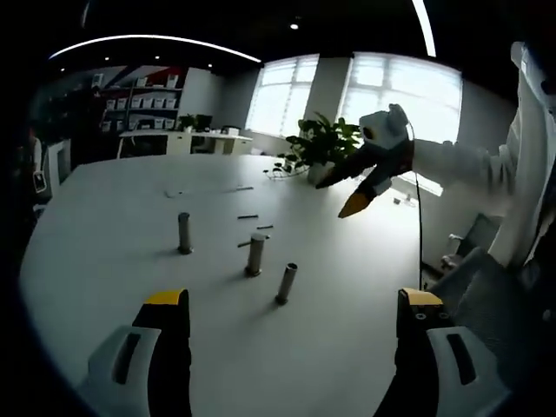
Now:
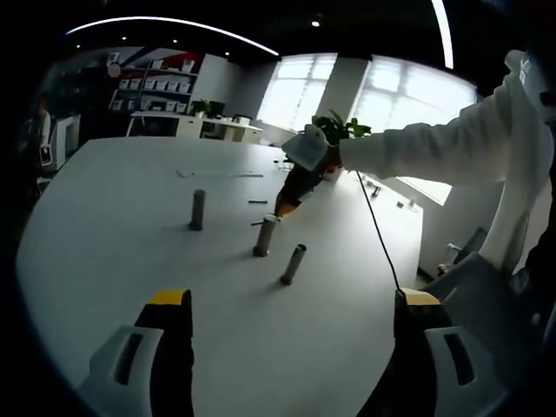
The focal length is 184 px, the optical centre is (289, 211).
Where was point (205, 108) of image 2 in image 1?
[193, 122]
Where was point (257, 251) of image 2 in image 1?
[249, 271]
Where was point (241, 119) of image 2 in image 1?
[230, 130]
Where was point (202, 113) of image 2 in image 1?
[191, 127]
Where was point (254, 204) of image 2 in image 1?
[244, 219]
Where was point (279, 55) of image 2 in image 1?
[261, 61]
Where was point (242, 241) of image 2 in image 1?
[233, 261]
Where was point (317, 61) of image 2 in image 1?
[300, 64]
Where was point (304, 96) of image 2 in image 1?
[290, 101]
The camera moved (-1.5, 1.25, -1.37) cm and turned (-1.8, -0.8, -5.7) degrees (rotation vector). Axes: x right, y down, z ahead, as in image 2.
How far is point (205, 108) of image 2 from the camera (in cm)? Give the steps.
In image 1: (193, 122)
Lens distortion: too large to triangulate
Estimated depth ≈ 268.2 cm
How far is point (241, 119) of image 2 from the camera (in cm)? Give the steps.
In image 1: (230, 130)
Lens distortion: too large to triangulate
Estimated depth ≈ 355.7 cm
